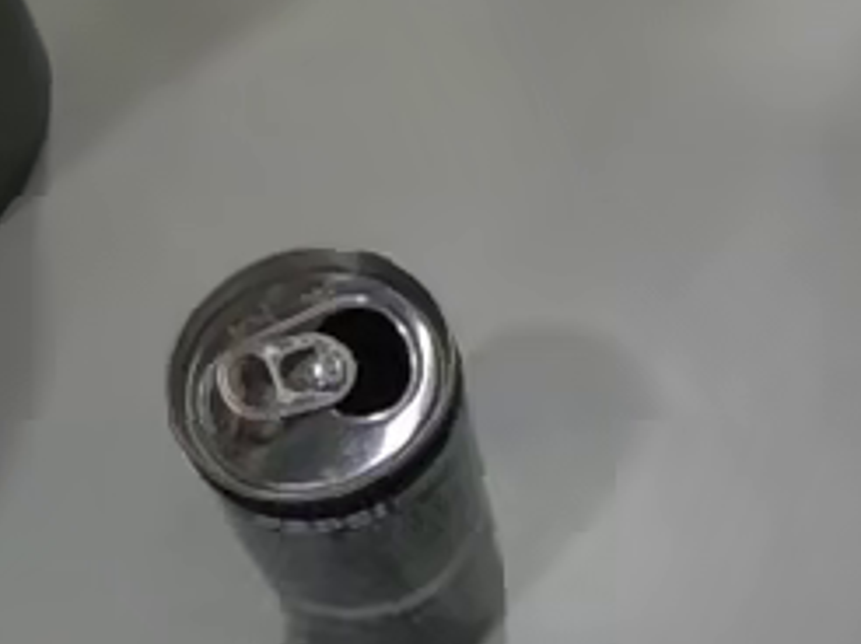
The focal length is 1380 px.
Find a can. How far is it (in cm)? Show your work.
Location: (341, 425)
Edge pixels: (239, 531), (463, 399)
Span in the image = √((463 - 239)² + (531 - 399)²) = 260 px
Real span ≈ 4.7 cm
Distance = focal length × real span / span in the image = 1380 × 4.7 / 260 = 24.9 cm
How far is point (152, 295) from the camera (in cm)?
38.3
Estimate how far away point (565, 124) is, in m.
0.404
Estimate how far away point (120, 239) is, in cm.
39.3
